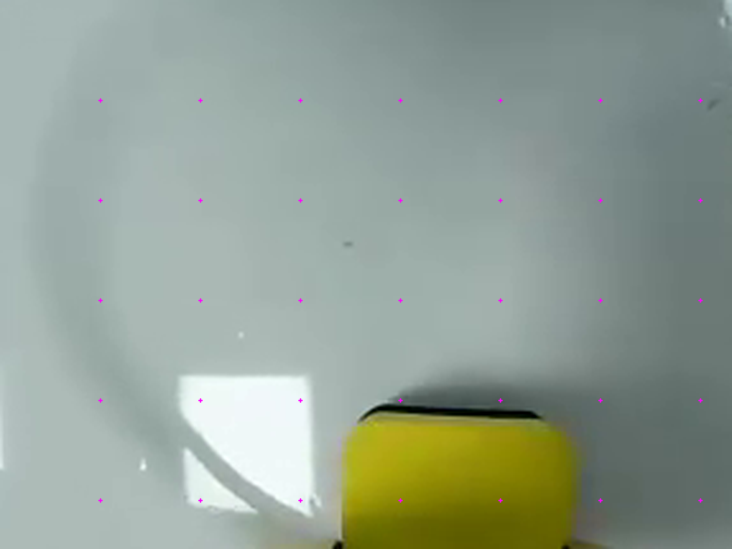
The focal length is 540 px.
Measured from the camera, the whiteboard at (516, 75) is 143mm away.
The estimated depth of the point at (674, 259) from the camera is 129mm.
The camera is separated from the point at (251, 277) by 150mm.
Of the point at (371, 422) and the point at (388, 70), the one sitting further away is the point at (388, 70).
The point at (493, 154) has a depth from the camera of 141mm.
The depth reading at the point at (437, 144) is 145mm.
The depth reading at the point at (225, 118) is 158mm.
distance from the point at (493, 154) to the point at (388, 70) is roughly 40mm
